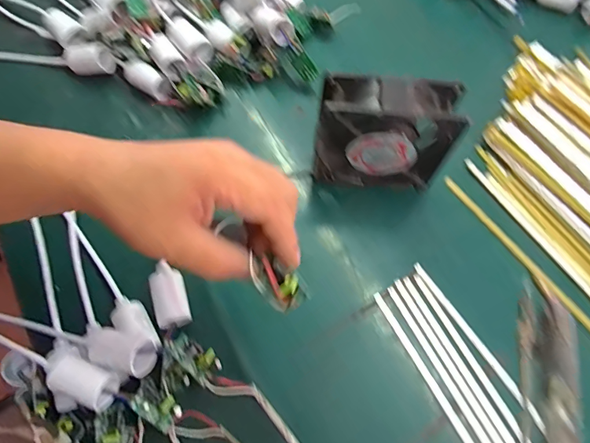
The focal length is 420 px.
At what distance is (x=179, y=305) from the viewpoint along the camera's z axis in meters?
0.358

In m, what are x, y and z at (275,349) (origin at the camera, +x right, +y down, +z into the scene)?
(-0.018, 0.114, 0.375)

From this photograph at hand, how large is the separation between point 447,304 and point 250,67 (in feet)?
1.092

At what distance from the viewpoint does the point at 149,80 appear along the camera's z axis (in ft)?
1.499

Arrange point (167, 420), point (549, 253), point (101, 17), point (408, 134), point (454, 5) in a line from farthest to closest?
point (454, 5)
point (101, 17)
point (549, 253)
point (408, 134)
point (167, 420)

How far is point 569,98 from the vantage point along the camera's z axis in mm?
447

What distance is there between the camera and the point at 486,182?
44.5 centimetres

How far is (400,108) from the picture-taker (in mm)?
335

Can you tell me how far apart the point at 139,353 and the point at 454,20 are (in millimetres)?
605

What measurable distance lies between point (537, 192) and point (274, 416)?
1.088ft

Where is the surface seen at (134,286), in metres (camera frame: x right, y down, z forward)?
(-0.162, 0.065, 0.421)

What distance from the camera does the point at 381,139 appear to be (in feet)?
1.186

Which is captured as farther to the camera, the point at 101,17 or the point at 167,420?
the point at 101,17

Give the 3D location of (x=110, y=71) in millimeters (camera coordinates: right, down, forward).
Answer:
(-213, -173, 480)

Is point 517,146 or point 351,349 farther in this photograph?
point 517,146

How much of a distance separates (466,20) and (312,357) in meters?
0.518

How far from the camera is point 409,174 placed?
0.421 meters

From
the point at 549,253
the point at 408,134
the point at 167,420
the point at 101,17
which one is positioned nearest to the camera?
the point at 167,420

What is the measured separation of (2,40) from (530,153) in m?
0.613

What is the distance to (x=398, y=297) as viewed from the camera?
1.282 ft

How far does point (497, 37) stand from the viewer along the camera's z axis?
1.880 ft

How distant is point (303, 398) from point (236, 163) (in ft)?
0.739

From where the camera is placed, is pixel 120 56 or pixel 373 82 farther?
pixel 120 56
